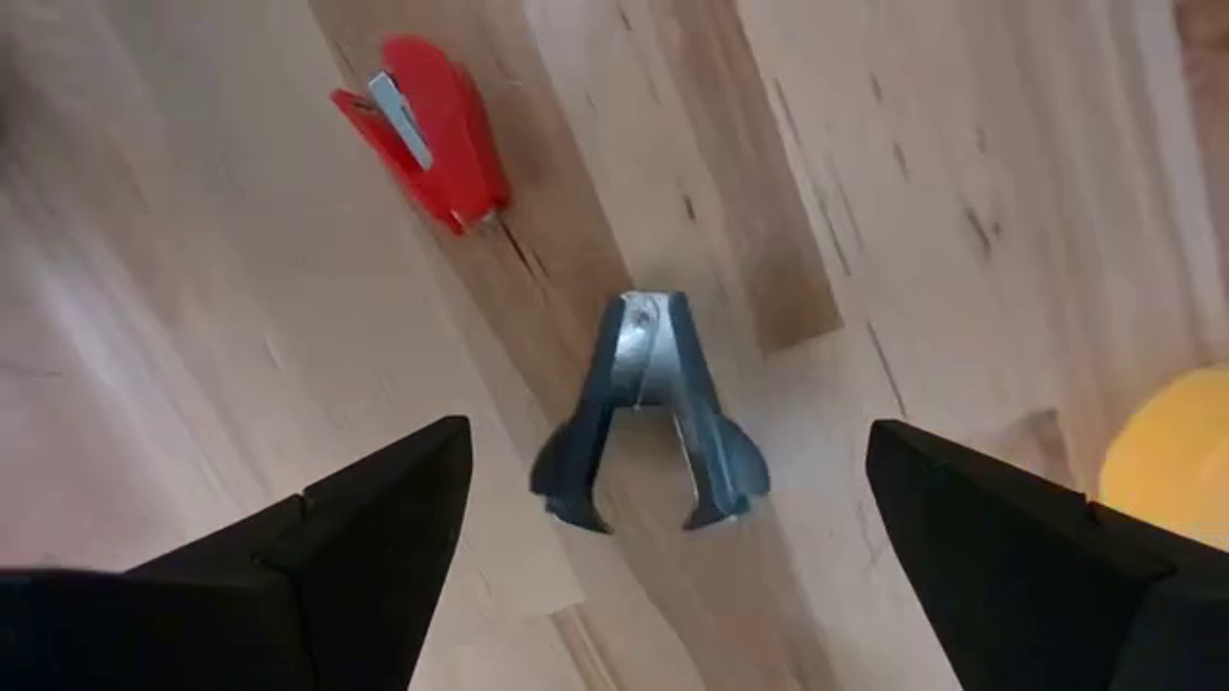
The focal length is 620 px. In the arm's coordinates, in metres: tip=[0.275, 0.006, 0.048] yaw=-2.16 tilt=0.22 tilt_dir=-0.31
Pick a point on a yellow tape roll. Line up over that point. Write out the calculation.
Yellow tape roll: at (1172, 452)
Going straight down, the gripper lands at: (673, 416)
Offset right in the picture ≈ 0.119 m
Offset up in the picture ≈ -0.011 m
Picture right, in the arm's axes = (cos(yaw), sin(yaw)) = (cos(-2.16), sin(-2.16)) = (-0.556, -0.831)
Picture up, in the arm's axes = (-sin(yaw), cos(yaw)) = (0.831, -0.556)
Move = offset right · picture right + offset up · picture up = 0.119 · (-0.556, -0.831) + (-0.011) · (0.831, -0.556) = (-0.075, -0.093) m
New position = tip + move = (0.275, 0.006) + (-0.075, -0.093) = (0.200, -0.087) m
Length of the move = √((-0.075)² + (-0.093)²) = 0.119 m
Lined up to begin with (within 0.02 m)? 0.119 ≥ 0.02, so no
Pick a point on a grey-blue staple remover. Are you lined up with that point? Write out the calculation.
Grey-blue staple remover: at (640, 354)
Going straight down, the gripper lands at: (673, 416)
Offset right in the picture ≈ -0.008 m
Offset up in the picture ≈ 0.014 m
Picture right, in the arm's axes = (cos(yaw), sin(yaw)) = (cos(-2.16), sin(-2.16)) = (-0.556, -0.831)
Picture up, in the arm's axes = (-sin(yaw), cos(yaw)) = (0.831, -0.556)
Move = offset right · picture right + offset up · picture up = -0.008 · (-0.556, -0.831) + 0.014 · (0.831, -0.556) = (0.016, -0.001) m
New position = tip + move = (0.275, 0.006) + (0.016, -0.001) = (0.291, 0.005) m
Length of the move = √(0.016² + (-0.001)²) = 0.016 m
Lined up (within 0.02 m)? 0.016 < 0.02, so yes
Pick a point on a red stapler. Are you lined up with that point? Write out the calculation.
Red stapler: at (427, 125)
Going straight down, the gripper lands at: (673, 416)
Offset right in the picture ≈ -0.053 m
Offset up in the picture ≈ 0.063 m
Picture right, in the arm's axes = (cos(yaw), sin(yaw)) = (cos(-2.16), sin(-2.16)) = (-0.556, -0.831)
Picture up, in the arm's axes = (-sin(yaw), cos(yaw)) = (0.831, -0.556)
Move = offset right · picture right + offset up · picture up = -0.053 · (-0.556, -0.831) + 0.063 · (0.831, -0.556) = (0.082, 0.009) m
New position = tip + move = (0.275, 0.006) + (0.082, 0.009) = (0.357, 0.015) m
Length of the move = √(0.082² + 0.009²) = 0.082 m
Lined up (within 0.02 m)? 0.082 ≥ 0.02, so no
